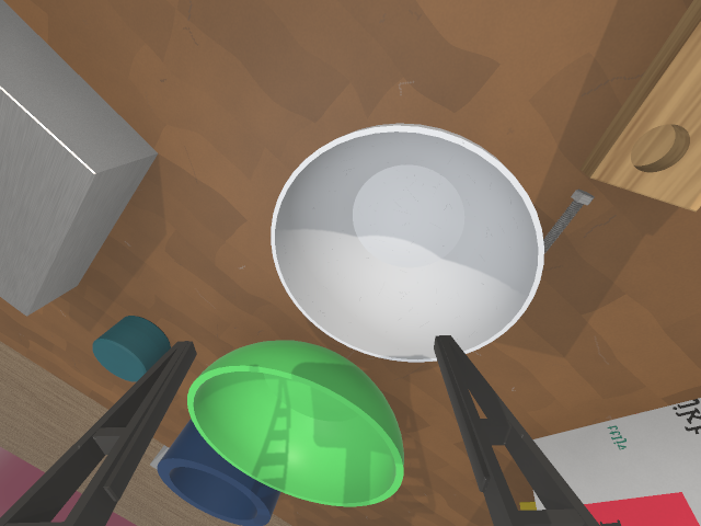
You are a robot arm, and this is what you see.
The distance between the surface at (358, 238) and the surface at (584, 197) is 0.089 meters.
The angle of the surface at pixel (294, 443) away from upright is 37°.
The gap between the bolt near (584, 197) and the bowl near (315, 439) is 0.101 meters.
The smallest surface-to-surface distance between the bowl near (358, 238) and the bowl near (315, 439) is 0.026 meters.
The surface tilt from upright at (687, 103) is 90°.
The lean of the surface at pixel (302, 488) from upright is 6°.
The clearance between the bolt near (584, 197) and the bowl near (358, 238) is 0.022 meters.
